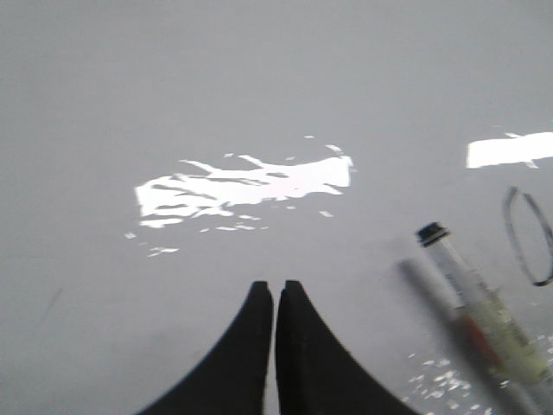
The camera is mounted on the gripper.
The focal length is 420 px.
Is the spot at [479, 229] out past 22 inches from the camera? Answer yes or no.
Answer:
no
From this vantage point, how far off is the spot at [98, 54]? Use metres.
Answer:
approximately 0.244 metres
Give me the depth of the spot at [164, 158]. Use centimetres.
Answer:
approximately 22.7 centimetres
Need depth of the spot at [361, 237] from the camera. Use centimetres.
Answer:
approximately 24.1 centimetres
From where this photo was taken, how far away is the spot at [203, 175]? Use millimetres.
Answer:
approximately 229 millimetres
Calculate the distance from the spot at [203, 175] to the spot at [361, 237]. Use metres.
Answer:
approximately 0.095 metres
